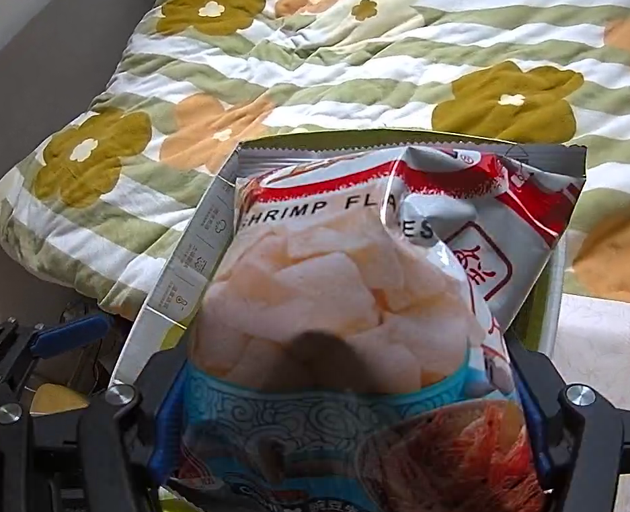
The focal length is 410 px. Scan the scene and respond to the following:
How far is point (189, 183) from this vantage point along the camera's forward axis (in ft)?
2.398

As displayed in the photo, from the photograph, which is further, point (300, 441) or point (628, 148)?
point (628, 148)

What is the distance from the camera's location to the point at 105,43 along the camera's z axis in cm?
93.9

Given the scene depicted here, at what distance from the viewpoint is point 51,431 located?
72mm

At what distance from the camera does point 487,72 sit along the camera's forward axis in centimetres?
63.0

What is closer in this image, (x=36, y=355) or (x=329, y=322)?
(x=329, y=322)

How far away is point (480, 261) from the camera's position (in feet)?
0.327

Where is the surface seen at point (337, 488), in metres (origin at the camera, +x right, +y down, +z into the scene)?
(0.003, 0.046, 0.072)

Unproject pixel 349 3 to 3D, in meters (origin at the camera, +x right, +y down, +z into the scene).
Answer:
(0.072, -0.577, 0.821)

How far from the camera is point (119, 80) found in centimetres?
86.8

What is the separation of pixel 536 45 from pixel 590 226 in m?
0.402

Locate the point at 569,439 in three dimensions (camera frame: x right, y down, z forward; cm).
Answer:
(4.7, 3.7, 6.2)

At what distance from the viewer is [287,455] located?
0.240 feet

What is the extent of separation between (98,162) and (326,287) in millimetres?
836

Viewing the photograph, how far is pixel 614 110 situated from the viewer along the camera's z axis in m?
0.497

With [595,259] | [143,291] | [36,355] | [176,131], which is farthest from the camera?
[176,131]

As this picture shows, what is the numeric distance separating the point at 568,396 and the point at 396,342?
0.039m

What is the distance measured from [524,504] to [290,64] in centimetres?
90.9

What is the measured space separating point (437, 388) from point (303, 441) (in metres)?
0.026

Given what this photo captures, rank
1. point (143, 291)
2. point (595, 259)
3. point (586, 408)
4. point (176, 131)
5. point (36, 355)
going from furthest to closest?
point (176, 131), point (143, 291), point (595, 259), point (36, 355), point (586, 408)

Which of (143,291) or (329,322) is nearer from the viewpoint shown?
(329,322)

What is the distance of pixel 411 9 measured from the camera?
76.1 cm

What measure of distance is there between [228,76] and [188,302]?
69.8 centimetres
